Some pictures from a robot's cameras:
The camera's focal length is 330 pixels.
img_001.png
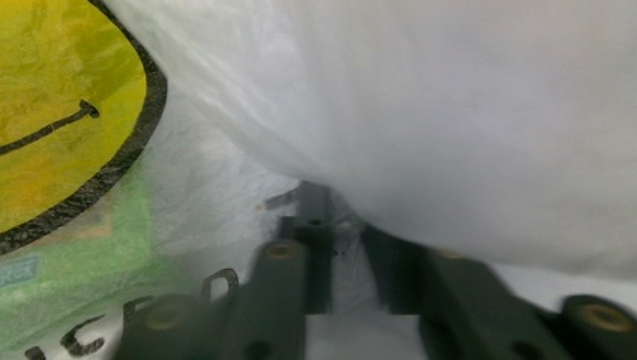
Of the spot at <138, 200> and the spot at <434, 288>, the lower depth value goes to the spot at <434, 288>.
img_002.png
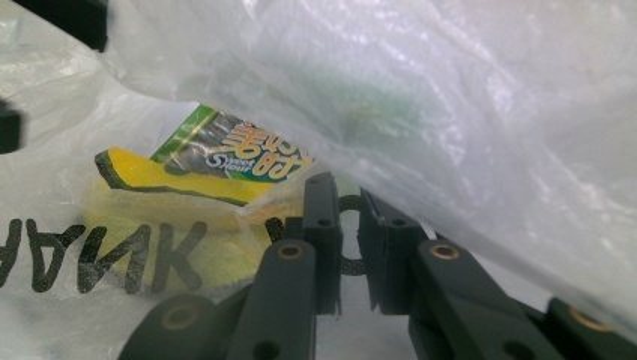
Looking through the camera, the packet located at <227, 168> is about 6.4 inches away.
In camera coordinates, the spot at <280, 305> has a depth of 2.1 inches.
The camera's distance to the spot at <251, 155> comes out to 6.5 inches.
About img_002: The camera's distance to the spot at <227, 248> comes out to 5.1 inches.
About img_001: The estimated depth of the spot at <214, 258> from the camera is 4.6 inches.
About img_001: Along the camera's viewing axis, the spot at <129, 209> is 4.8 inches out.
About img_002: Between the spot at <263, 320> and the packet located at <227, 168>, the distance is 4.8 inches.
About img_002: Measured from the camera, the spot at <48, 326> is 5.7 inches away.
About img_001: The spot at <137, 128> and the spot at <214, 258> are 3.0 inches apart.
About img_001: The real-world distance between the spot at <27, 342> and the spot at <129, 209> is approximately 1.9 inches.
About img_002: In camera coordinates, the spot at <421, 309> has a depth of 2.6 inches.
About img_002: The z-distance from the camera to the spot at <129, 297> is 4.9 inches.
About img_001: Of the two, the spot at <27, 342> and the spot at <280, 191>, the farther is the spot at <280, 191>.
